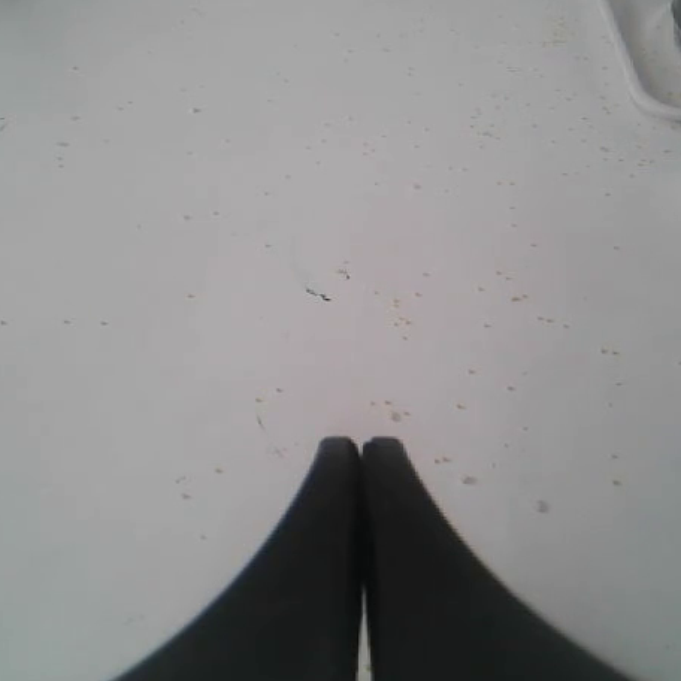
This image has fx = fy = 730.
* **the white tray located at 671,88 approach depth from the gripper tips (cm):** 32.4
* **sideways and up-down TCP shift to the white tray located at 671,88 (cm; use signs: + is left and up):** (-17.7, 3.5)
